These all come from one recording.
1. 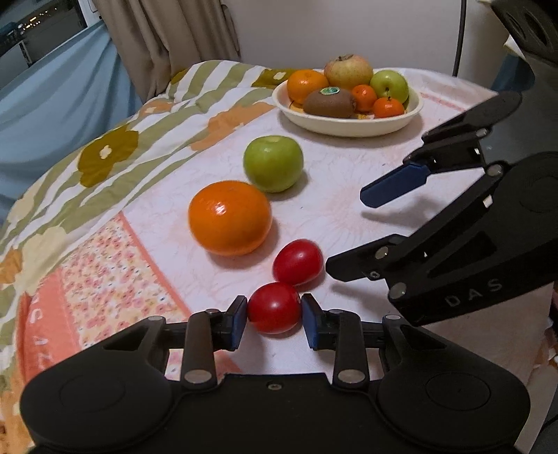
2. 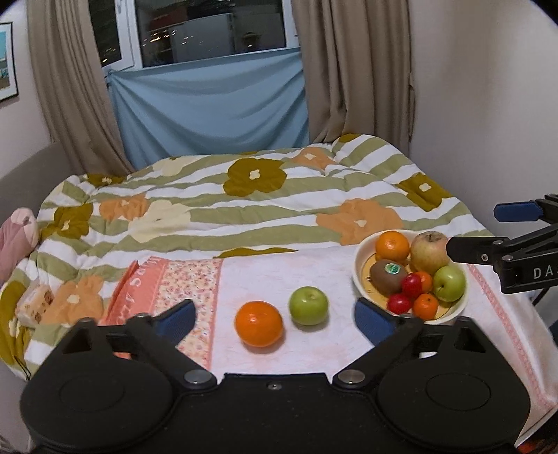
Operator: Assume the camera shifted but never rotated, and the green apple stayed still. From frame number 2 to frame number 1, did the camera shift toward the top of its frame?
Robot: no
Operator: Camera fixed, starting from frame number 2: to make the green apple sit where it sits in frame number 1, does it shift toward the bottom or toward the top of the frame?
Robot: toward the top
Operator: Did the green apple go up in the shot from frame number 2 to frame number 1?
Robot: yes
